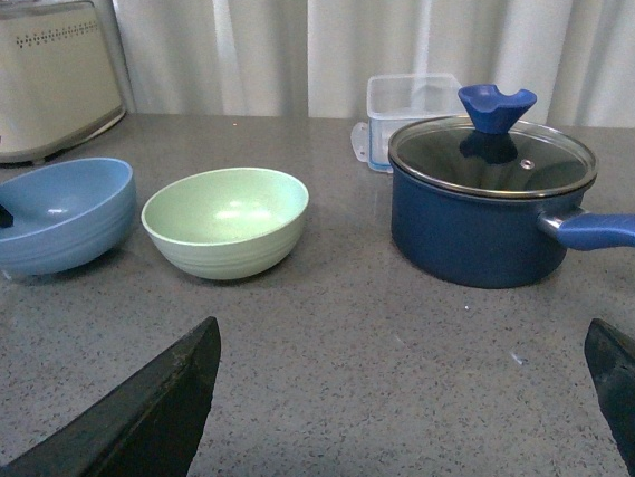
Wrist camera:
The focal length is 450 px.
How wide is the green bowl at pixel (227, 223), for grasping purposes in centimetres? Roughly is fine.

12 centimeters

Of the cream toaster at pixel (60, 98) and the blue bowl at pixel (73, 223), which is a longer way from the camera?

the cream toaster

